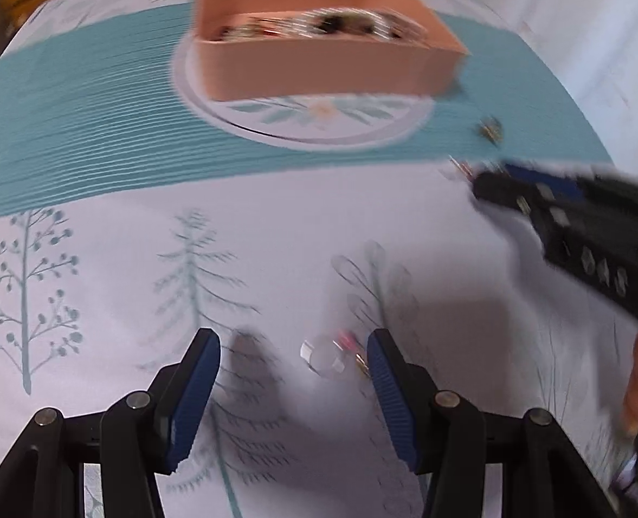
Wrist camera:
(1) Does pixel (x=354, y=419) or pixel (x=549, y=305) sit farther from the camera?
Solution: pixel (x=549, y=305)
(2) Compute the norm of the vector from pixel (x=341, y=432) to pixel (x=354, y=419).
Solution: 8 mm
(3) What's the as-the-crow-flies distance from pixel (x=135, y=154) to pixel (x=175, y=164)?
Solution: 29 mm
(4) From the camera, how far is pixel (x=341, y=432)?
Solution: 132 mm
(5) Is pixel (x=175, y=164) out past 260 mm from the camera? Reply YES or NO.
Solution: NO
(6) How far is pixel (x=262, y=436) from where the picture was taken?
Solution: 126 mm
